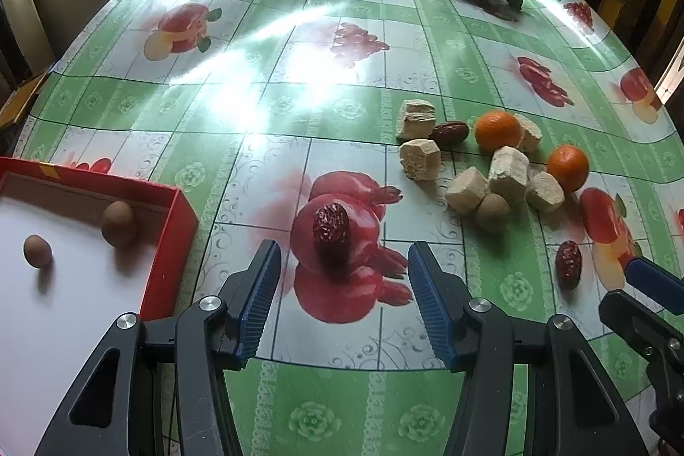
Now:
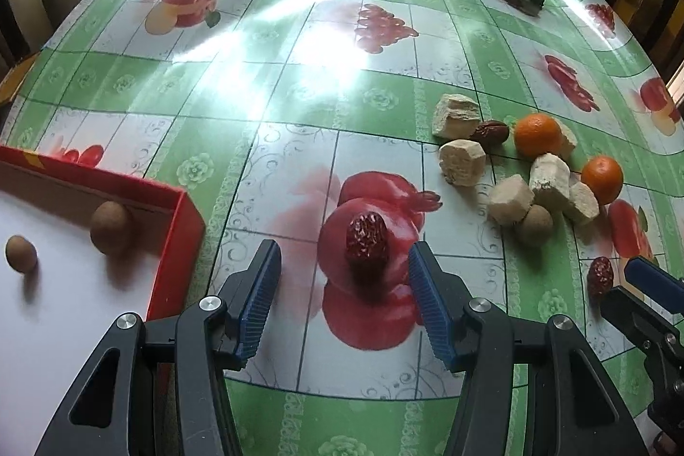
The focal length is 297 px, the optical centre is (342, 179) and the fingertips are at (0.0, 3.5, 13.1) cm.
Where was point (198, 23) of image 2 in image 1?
[191, 48]
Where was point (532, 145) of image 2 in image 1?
[492, 140]
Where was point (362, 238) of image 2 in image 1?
[325, 224]
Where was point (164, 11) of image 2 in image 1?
[160, 38]
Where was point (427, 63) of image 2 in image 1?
[396, 74]
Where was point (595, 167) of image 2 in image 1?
[559, 157]
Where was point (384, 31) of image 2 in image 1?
[357, 48]
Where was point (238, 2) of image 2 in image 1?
[226, 28]
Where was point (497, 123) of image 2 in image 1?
[456, 123]
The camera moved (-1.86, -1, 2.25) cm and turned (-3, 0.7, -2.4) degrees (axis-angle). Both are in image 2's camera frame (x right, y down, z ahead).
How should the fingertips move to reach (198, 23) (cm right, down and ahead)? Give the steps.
Same point in image 1: (191, 48)
Lens distortion: too large to triangulate
Depth ≈ 21.0 cm
Right of the camera ≈ -12.6 cm
Down from the camera ≈ -13.6 cm
Offset = (right, down, depth) − fingertips = (-12.6, -13.6, 21.0) − (0.0, 3.5, 13.1) = (-12.6, -17.1, 7.9) cm
If I closed now, would that point be between the fingertips? no
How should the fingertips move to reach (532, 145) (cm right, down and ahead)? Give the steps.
Same point in image 1: (492, 140)
Lens distortion: too large to triangulate
Depth ≈ 15.2 cm
Right of the camera ≈ 11.5 cm
Down from the camera ≈ -2.1 cm
Offset = (right, down, depth) − fingertips = (11.5, -2.1, 15.2) − (0.0, 3.5, 13.1) = (11.5, -5.6, 2.1) cm
If I closed now, would that point be between the fingertips? no
